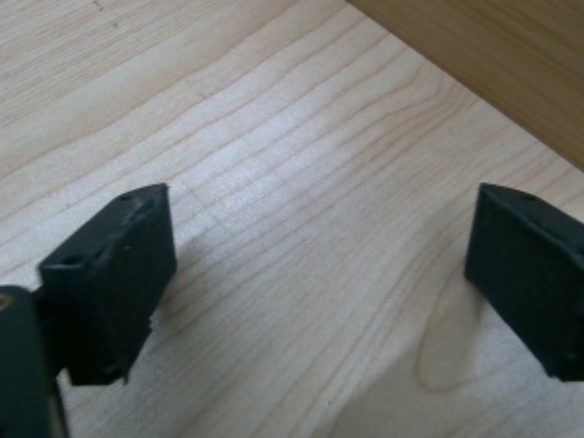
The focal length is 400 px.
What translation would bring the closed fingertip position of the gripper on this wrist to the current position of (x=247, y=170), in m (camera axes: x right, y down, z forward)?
(-0.018, -0.009, 0.006)

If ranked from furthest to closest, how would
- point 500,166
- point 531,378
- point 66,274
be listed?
point 500,166, point 531,378, point 66,274

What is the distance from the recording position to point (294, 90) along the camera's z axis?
0.126 metres

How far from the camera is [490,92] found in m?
0.120

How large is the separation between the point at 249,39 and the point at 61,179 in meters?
0.075

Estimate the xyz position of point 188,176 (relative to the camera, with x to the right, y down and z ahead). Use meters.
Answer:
(-0.029, -0.012, 0.112)

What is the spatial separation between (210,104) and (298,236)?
0.168ft

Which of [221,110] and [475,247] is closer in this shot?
[475,247]

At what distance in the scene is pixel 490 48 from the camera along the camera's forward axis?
0.111 meters

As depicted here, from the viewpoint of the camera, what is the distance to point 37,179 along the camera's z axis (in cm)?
11.2

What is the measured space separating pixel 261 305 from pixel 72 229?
0.181ft

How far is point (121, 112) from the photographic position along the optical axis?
12.2 cm

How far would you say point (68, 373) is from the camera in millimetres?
67

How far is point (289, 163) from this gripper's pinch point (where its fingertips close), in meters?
0.015

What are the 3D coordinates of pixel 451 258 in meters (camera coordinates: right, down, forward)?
(0.042, 0.010, 0.103)

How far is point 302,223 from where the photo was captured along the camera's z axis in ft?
0.350

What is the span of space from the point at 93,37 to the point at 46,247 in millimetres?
76

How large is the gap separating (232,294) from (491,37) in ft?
0.325

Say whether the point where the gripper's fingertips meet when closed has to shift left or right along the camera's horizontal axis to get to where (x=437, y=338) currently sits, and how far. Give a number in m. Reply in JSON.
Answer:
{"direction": "right", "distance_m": 0.029}

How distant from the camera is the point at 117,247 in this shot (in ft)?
0.225

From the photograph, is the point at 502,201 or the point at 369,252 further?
the point at 369,252

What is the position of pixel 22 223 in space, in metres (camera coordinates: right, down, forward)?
(-0.072, 0.001, 0.106)

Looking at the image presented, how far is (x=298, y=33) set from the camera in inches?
5.35

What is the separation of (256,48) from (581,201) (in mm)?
109

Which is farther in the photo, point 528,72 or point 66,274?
point 528,72

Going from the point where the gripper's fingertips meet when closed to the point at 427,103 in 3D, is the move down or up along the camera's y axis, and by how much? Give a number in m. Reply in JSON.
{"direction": "up", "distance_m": 0.032}

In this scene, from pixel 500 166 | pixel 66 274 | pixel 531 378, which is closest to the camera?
pixel 66 274
